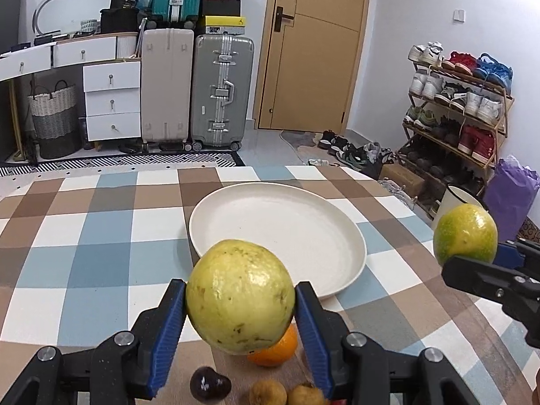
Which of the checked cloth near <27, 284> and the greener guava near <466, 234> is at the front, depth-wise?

the greener guava

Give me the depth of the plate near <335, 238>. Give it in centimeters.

about 32 cm

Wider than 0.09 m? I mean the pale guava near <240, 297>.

no

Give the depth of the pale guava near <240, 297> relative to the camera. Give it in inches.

about 4 in

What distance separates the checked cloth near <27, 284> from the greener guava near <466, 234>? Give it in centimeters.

about 36 cm

